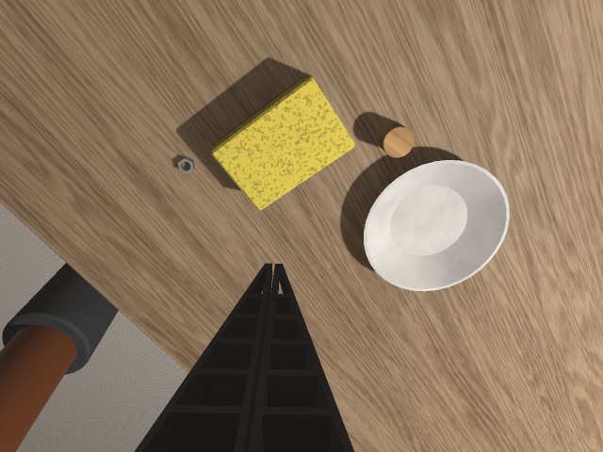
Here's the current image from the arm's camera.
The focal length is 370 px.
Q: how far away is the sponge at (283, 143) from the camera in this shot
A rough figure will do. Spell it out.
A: twelve inches
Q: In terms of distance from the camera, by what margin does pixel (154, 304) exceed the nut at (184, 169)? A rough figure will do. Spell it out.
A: three inches
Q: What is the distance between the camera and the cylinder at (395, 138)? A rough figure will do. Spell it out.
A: twelve inches
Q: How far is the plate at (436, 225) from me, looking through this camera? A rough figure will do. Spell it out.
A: fifteen inches
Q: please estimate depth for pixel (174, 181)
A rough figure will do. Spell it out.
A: fourteen inches
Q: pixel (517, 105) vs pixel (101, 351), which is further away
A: pixel (101, 351)
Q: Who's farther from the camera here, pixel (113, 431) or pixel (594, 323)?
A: pixel (113, 431)
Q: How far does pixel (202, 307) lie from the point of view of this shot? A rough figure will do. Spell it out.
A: sixteen inches
